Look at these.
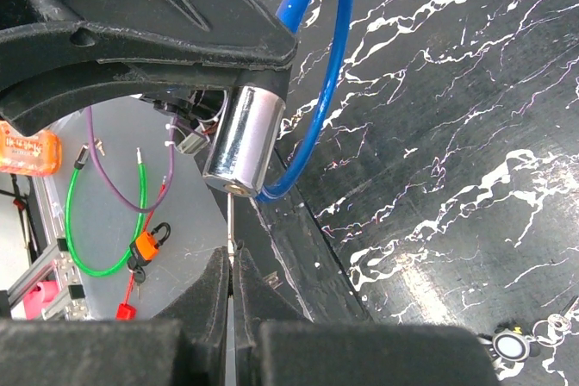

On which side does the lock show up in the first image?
left
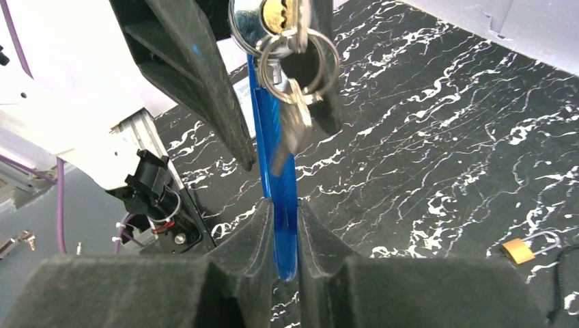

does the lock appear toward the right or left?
right
